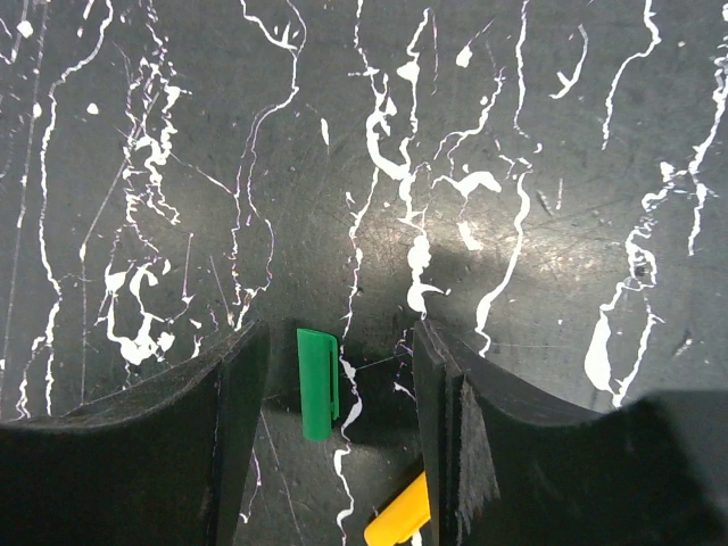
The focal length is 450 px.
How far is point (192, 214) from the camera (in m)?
0.18
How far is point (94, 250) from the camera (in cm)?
18.9
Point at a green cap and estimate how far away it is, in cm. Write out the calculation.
Position in the image: (317, 381)
Endpoints: (316, 330), (323, 440)
Apparent size = √((323 - 316)² + (440 - 330)²) = 110 px
True size ≈ 4.1 cm
Depth = focal length × true size / apparent size = 450 × 4.1 / 110 = 16.8 cm
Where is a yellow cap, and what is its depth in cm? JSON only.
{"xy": [398, 520], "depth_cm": 16.4}
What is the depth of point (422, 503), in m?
0.16
